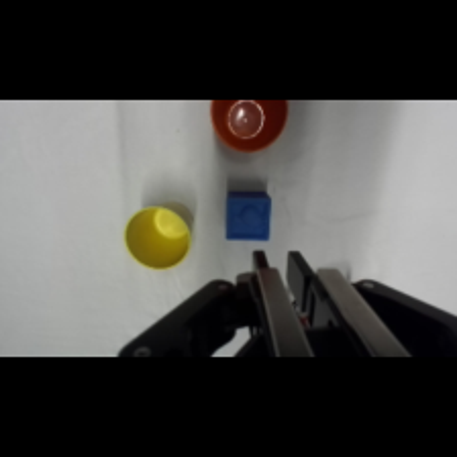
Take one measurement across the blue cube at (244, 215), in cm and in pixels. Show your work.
Real size: about 5.6 cm
Endpoints: (227, 215), (270, 215)
Apparent size = 270 - 227 = 43 px
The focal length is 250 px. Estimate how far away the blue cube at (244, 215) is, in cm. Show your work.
Distance from the camera = focal length * real size / apparent size = 250 * 5.6 / 43 = 32.6 cm
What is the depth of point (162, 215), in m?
0.365
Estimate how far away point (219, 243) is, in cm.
38.4
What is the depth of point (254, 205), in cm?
31.9
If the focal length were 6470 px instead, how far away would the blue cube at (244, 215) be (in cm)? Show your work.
Distance from the camera = focal length * real size / apparent size = 6470 * 5.6 / 43 = 842.6 cm
